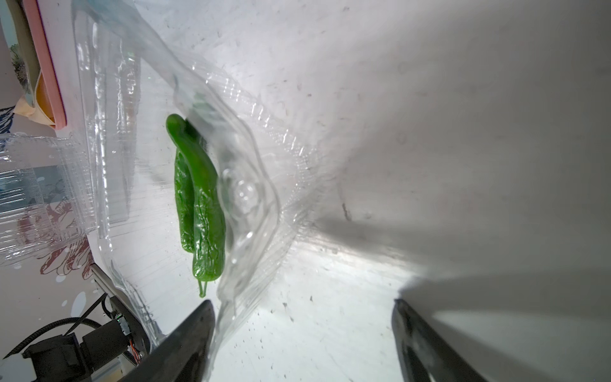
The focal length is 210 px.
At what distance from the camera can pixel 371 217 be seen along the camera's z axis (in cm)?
9.3

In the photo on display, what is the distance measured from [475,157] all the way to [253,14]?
109 millimetres

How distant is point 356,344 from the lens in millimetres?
114

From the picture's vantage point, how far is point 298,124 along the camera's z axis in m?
0.101

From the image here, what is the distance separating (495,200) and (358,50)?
0.067 m

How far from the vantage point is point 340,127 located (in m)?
0.090

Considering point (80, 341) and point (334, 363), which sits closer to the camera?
point (334, 363)

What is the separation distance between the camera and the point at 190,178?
5.01 inches

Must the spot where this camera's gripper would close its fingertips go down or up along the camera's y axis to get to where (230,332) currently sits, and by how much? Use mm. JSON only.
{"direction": "down", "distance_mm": 64}

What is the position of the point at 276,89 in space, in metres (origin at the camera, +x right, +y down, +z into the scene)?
(-0.013, -0.045, 0.103)

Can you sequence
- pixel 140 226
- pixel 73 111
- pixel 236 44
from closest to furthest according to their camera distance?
pixel 236 44 < pixel 140 226 < pixel 73 111

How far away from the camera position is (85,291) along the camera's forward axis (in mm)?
598

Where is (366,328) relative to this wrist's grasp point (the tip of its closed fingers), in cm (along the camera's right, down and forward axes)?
(3.1, 1.4, 1.2)

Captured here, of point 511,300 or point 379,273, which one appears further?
point 379,273

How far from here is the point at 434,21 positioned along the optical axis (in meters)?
0.066

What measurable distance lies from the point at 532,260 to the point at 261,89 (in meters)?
0.122

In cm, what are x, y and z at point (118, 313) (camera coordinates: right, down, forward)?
(-36.3, 22.7, 41.8)

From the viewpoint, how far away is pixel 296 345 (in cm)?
14.2

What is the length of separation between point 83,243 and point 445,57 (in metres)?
0.856

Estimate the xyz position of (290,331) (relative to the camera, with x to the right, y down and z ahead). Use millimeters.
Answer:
(-9, 88, 143)

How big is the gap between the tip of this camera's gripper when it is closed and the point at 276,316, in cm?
6.5

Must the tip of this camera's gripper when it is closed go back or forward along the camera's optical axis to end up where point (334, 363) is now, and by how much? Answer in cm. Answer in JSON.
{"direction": "forward", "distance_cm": 3.0}

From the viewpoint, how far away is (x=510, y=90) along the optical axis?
0.197 feet

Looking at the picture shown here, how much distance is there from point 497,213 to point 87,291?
89.7 centimetres

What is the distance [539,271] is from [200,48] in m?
0.180

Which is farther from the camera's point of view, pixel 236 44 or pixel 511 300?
pixel 236 44

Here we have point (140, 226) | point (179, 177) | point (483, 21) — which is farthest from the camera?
point (140, 226)
